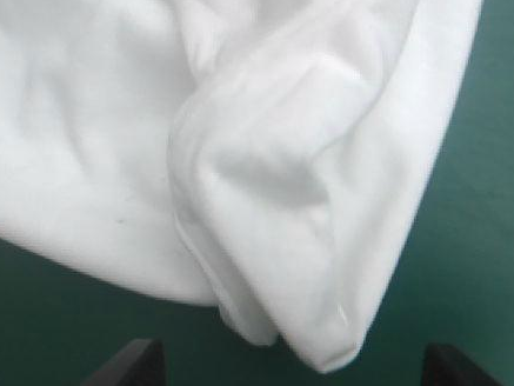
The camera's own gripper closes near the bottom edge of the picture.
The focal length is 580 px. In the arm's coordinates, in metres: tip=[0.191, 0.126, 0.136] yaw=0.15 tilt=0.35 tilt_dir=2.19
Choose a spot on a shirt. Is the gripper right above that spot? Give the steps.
Shirt: pixel (312, 270)
Going straight down, the gripper lands at: (309, 347)
Error right in the image ≈ 0.001 m
Error up in the image ≈ 0.020 m
Image right, in the arm's axes = (cos(yaw), sin(yaw)) = (cos(0.15), sin(0.15)) = (0.989, 0.149)
Image up, in the arm's axes = (-sin(yaw), cos(yaw)) = (-0.149, 0.989)
Move = error right × image right + error up × image up = 0.001 × (0.989, 0.149) + 0.020 × (-0.149, 0.989) = (-0.002, 0.020) m
New position = tip + move = (0.191, 0.126) + (-0.002, 0.020) = (0.189, 0.146) m
Length of the move = √((-0.002)² + 0.020²) = 0.02010 m
Lined up (within 0.02 m)? 0.02010 ≥ 0.02, so no
